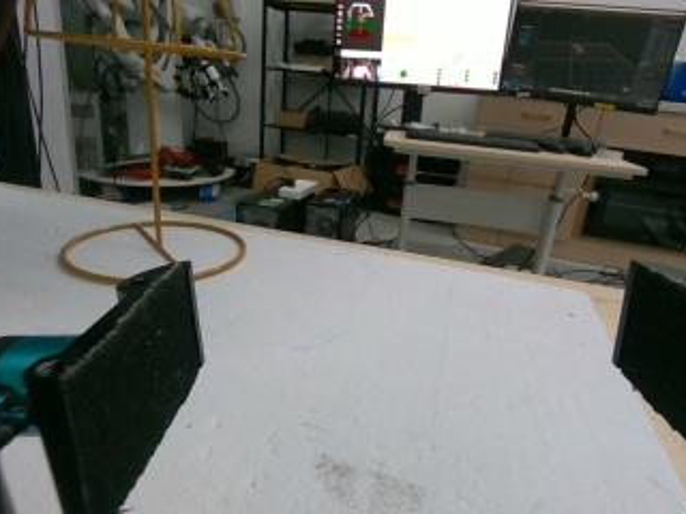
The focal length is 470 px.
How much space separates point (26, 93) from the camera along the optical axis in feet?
4.284

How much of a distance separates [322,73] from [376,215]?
0.973 metres

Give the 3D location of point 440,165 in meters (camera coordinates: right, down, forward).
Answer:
(0.564, -0.526, 2.674)

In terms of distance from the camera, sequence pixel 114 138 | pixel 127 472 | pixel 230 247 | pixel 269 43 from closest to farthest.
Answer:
pixel 127 472 → pixel 230 247 → pixel 114 138 → pixel 269 43

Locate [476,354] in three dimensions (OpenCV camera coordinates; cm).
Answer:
(9.1, 6.6, 31.2)

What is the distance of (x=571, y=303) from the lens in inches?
15.87

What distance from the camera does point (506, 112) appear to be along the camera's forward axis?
2344 millimetres

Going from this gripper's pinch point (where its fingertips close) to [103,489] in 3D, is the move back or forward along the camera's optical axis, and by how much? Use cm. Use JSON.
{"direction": "back", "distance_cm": 5.0}

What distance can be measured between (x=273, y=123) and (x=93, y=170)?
3.697 ft

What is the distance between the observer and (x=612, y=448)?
0.236 meters

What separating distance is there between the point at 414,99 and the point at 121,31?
1672 millimetres

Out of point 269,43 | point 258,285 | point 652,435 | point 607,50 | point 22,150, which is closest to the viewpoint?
point 652,435

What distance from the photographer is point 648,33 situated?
148.9 centimetres

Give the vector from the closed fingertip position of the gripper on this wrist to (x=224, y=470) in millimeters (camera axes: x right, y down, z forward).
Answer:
(-65, 88, 95)

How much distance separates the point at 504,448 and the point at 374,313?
0.482ft

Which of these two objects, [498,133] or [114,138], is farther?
[114,138]

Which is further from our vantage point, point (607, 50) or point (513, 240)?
point (513, 240)

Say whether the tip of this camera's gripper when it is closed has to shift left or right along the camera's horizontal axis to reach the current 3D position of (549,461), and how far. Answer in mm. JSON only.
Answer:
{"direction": "right", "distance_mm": 90}

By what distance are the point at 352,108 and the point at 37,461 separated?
325.6 cm

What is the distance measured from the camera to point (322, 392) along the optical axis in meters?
0.262

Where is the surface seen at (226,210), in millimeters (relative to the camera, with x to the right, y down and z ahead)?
(-689, -273, 2781)

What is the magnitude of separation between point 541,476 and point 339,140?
10.535 feet

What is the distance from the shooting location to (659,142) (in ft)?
7.054

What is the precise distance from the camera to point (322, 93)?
10.800 ft

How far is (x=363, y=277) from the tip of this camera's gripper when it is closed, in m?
0.306

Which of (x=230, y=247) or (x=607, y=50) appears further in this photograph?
(x=607, y=50)

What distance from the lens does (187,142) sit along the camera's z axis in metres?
3.345
